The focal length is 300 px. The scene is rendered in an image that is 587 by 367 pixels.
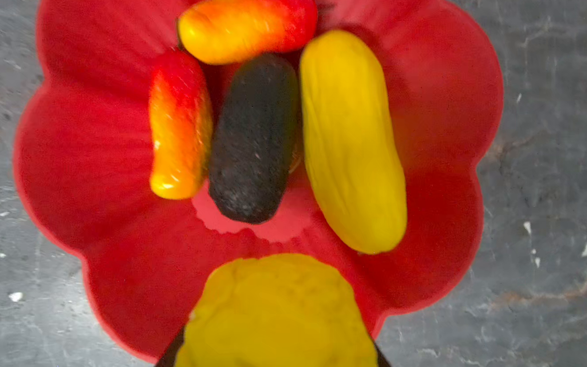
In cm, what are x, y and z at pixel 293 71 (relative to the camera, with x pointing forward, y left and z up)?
(17.3, 0.1, 6.2)

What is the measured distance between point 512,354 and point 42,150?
330 millimetres

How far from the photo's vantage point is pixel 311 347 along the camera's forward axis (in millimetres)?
66

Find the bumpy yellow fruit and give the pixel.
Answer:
[275, 298]

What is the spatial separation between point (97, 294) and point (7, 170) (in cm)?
11.4

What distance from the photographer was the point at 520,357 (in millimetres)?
233

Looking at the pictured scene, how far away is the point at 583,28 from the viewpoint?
8.84 inches

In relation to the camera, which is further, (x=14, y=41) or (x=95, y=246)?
(x=14, y=41)

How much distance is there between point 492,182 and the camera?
224 millimetres

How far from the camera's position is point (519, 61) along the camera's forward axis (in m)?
0.222

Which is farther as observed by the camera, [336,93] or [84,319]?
[84,319]

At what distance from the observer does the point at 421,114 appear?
19.0 centimetres

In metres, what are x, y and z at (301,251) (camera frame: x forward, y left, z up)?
(0.200, -0.004, -0.041)

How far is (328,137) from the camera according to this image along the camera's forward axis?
160 millimetres

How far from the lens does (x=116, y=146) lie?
0.580ft

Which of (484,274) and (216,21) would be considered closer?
(216,21)

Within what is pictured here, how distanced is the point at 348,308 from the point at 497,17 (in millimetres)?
241

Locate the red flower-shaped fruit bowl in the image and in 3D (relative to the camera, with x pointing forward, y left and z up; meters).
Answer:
(85, 142), at (0.164, 0.120, 0.022)

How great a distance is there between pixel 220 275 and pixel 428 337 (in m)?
0.202
